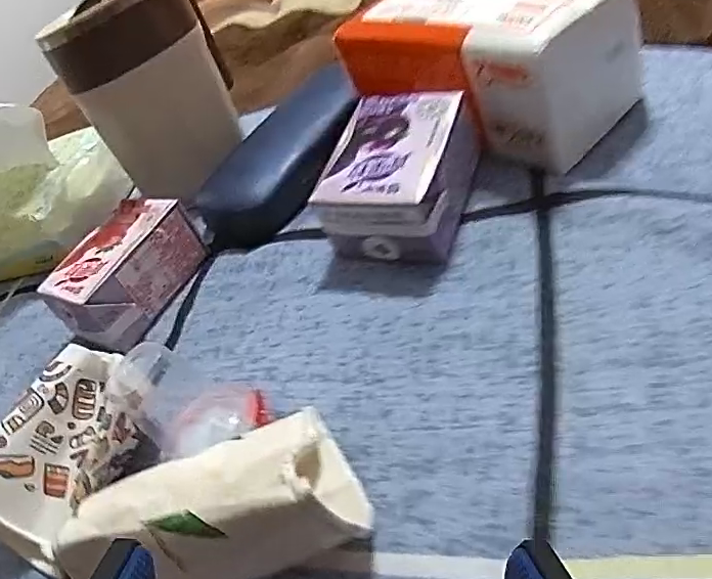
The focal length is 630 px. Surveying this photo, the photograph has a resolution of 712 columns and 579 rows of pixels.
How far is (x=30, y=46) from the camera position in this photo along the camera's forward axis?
55.21 inches

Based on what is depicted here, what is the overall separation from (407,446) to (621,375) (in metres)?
0.071

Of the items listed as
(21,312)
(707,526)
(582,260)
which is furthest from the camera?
(21,312)

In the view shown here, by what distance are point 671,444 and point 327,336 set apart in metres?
0.131

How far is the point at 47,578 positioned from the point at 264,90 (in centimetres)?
50.1

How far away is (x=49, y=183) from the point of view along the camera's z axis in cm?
34.8

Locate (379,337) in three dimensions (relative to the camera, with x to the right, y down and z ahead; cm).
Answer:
(0.8, 1.7, 23.1)

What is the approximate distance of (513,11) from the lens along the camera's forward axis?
25.1 cm

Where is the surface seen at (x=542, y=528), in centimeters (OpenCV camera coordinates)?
(5.2, 6.3, 15.8)

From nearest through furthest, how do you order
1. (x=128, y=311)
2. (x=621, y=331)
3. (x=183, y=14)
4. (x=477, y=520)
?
(x=477, y=520) → (x=621, y=331) → (x=128, y=311) → (x=183, y=14)

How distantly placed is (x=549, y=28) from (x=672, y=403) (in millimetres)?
155

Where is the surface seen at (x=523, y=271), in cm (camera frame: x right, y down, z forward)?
(6.2, -0.8, 23.2)

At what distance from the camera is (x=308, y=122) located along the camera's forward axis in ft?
1.087

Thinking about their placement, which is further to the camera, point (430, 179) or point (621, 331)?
point (430, 179)

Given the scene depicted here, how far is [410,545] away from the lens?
0.167 meters

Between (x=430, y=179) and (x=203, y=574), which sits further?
(x=430, y=179)

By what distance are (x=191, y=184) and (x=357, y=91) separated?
107 millimetres

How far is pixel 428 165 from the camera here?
0.240 meters

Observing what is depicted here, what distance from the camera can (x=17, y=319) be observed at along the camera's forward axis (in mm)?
340

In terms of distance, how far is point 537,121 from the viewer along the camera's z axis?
253 millimetres

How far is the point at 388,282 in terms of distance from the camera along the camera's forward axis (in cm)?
25.2

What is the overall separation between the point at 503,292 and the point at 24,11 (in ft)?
5.373

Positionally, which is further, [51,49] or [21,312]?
[21,312]
